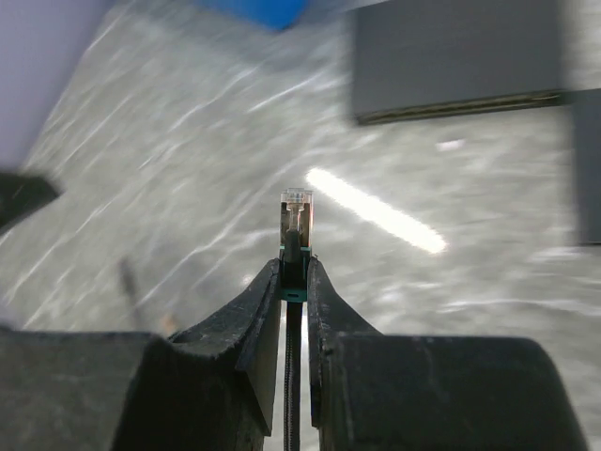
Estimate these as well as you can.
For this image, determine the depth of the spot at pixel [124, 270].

Measured from the camera, the spot at pixel [124, 270] is 40.0 centimetres away.

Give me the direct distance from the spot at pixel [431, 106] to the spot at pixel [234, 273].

The real-world distance between the spot at pixel [431, 106] and the spot at pixel [234, 273] is approximately 22.0 centimetres.

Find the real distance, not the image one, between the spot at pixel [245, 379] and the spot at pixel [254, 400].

Straight-line distance, the spot at pixel [245, 379] to the spot at pixel [254, 400]: 1.2 centimetres.

